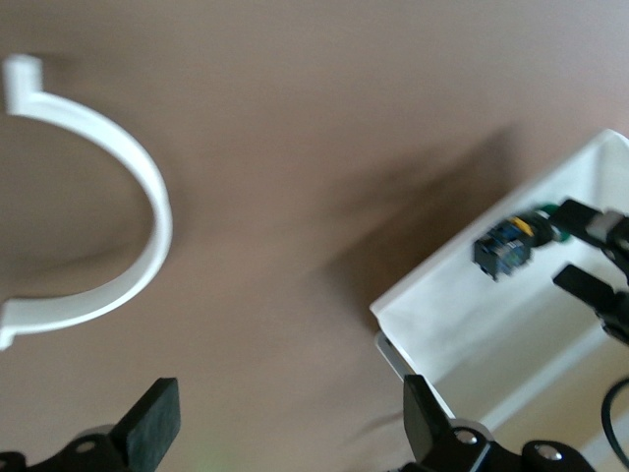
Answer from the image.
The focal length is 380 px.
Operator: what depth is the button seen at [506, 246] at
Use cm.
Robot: 32.7
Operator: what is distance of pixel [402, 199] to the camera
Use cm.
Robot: 38.3
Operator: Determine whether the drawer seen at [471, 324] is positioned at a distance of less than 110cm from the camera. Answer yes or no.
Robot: yes
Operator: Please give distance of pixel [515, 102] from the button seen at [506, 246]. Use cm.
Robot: 15.6
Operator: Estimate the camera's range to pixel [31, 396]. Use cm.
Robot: 31.8
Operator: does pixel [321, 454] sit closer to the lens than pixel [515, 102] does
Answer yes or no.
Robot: no
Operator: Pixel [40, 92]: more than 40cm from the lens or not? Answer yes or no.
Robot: no
